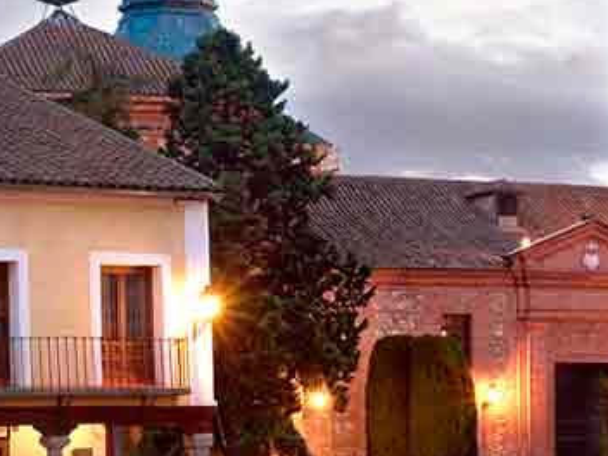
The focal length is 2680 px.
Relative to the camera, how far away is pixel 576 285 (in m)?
61.8

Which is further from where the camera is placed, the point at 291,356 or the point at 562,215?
the point at 562,215

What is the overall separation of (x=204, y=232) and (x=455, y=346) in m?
13.9

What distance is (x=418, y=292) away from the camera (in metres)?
59.9

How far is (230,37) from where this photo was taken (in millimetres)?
51211

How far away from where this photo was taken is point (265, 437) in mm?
48688

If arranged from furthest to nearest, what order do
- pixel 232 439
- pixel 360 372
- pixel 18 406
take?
pixel 360 372
pixel 232 439
pixel 18 406

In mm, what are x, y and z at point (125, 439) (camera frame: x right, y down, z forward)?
(-3338, 3947, 50263)

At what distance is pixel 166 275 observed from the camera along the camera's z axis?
3994 cm

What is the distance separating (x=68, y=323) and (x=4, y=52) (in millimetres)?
31797

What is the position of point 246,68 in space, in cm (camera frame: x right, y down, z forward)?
(-110, -304, 5089)

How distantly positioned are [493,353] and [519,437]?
1986 millimetres

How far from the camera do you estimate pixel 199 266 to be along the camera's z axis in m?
40.2

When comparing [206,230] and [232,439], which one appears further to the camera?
[232,439]

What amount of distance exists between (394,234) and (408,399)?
8610mm

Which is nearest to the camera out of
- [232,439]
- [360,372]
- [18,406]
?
[18,406]

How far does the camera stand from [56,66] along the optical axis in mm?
68778

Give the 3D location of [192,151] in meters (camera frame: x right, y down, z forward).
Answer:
(-2.10, -1.45, 50.49)

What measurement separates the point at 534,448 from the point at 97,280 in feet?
75.8

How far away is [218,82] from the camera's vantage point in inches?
1995

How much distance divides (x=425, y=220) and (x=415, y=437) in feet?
34.6

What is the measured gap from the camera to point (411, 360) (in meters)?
53.2
